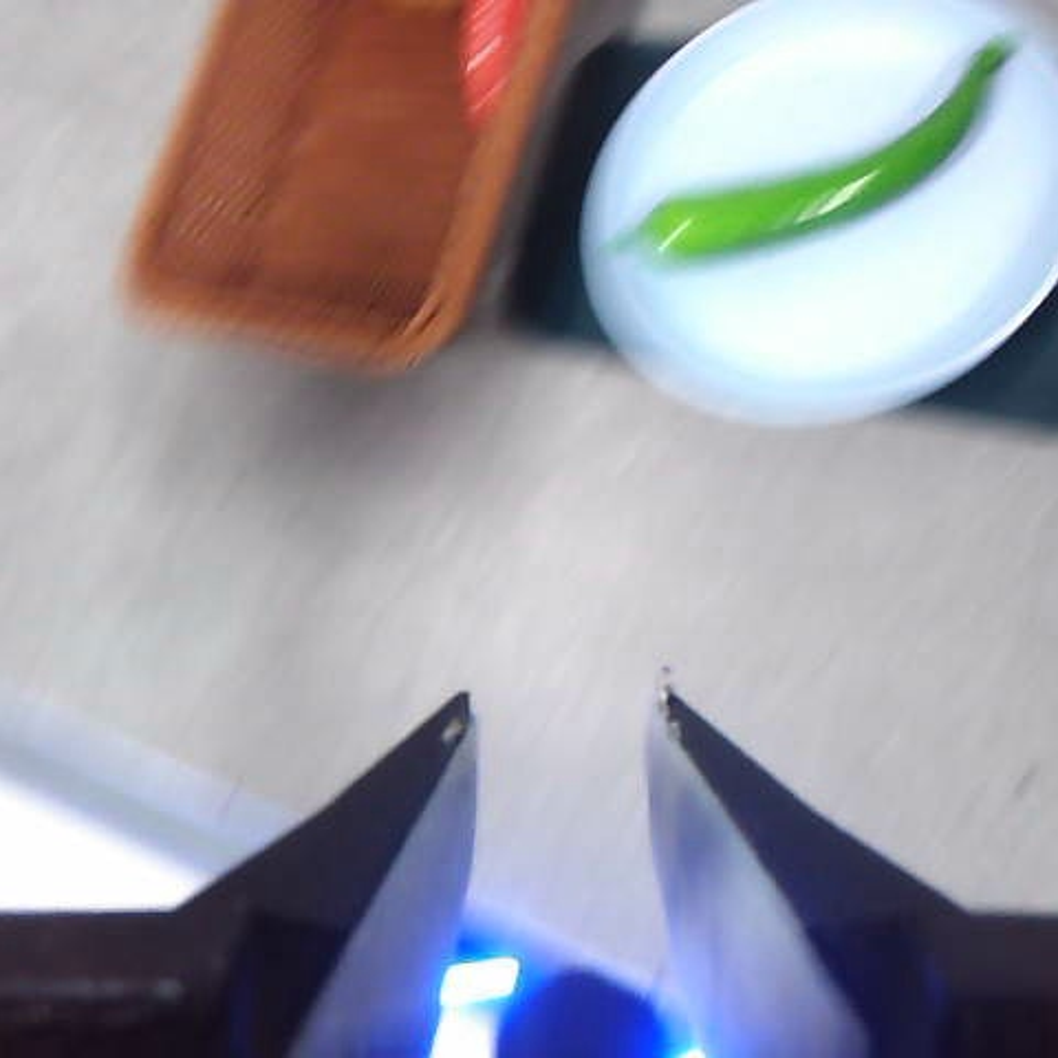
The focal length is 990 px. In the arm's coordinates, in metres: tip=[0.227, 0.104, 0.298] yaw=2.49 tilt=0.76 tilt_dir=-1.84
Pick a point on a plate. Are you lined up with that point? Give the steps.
Plate: pixel (834, 322)
Going straight down, the gripper lands at: (812, 834)
Error right in the picture: about 0.024 m
Error up in the picture: about 0.206 m
Picture right, in the arm's axes = (cos(yaw), sin(yaw)) = (cos(2.49), sin(2.49)) = (-0.795, 0.606)
Picture up, in the arm's axes = (-sin(yaw), cos(yaw)) = (-0.606, -0.795)
Move = error right * picture right + error up * picture up = 0.024 * (-0.795, 0.606) + 0.206 * (-0.606, -0.795) = (-0.144, -0.149) m
Goal = tip + move = (0.227, 0.104) + (-0.144, -0.149) = (0.083, -0.045) m
Distance to move = sqrt((-0.144)^2 + (-0.149)^2) = 0.207 m
Lined up (within 0.02 m)? 0.207 >= 0.02, so no
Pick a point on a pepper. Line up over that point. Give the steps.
Pepper: pixel (821, 186)
Going straight down, the gripper lands at: (812, 834)
Error right in the picture: about 0.025 m
Error up in the picture: about 0.251 m
Picture right, in the arm's axes = (cos(yaw), sin(yaw)) = (cos(2.49), sin(2.49)) = (-0.795, 0.606)
Picture up, in the arm's axes = (-sin(yaw), cos(yaw)) = (-0.606, -0.795)
Move = error right * picture right + error up * picture up = 0.025 * (-0.795, 0.606) + 0.251 * (-0.606, -0.795) = (-0.172, -0.184) m
Goal = tip + move = (0.227, 0.104) + (-0.172, -0.184) = (0.055, -0.080) m
Distance to move = sqrt((-0.172)^2 + (-0.184)^2) = 0.252 m
Lined up to begin with (within 0.02 m)? 0.252 >= 0.02, so no
